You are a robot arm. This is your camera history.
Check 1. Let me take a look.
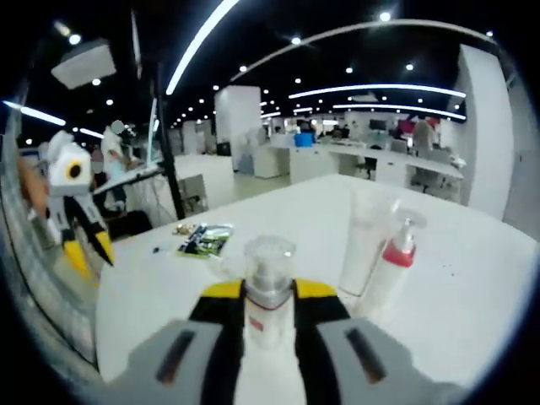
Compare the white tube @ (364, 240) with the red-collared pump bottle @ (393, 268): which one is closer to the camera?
red-collared pump bottle

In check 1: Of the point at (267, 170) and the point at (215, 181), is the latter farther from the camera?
No.

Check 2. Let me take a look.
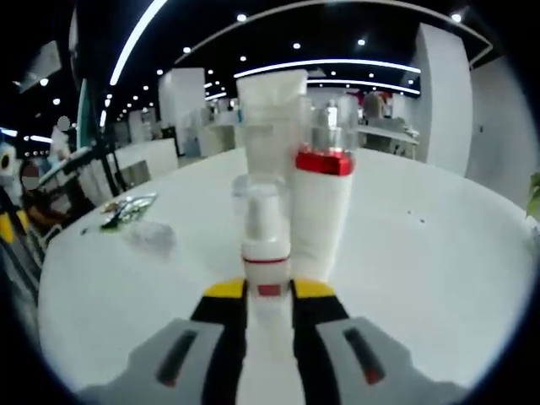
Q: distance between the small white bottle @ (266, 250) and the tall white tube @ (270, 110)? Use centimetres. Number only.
9.1

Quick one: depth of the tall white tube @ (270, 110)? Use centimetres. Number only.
11.0

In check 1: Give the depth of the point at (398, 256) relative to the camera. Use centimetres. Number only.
13.5

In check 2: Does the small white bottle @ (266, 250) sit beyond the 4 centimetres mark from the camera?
Yes.

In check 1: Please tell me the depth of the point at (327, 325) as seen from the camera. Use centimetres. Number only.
6.2

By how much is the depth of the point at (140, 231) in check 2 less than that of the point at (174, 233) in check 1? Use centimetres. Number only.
20.5

